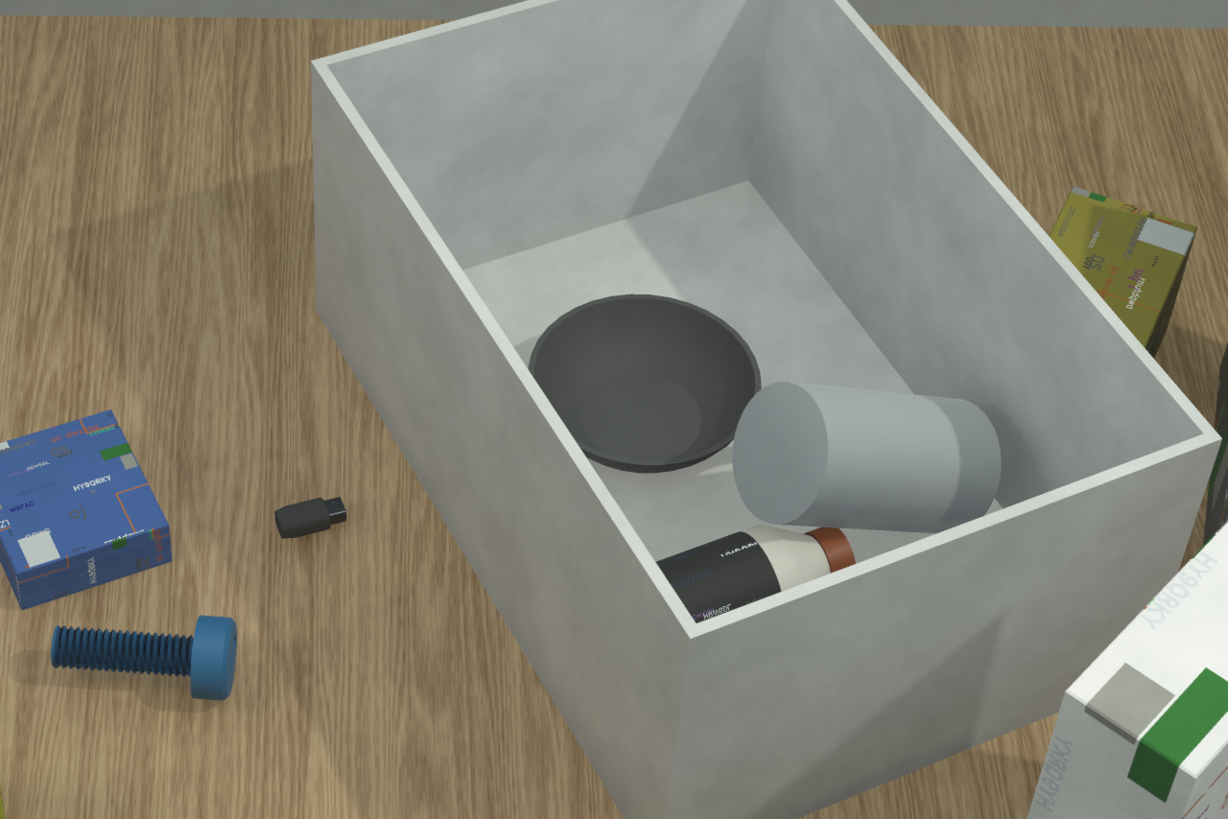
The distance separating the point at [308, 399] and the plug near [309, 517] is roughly 9cm.
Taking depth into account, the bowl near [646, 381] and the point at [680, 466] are 8cm apart.
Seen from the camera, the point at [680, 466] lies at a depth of 136cm.
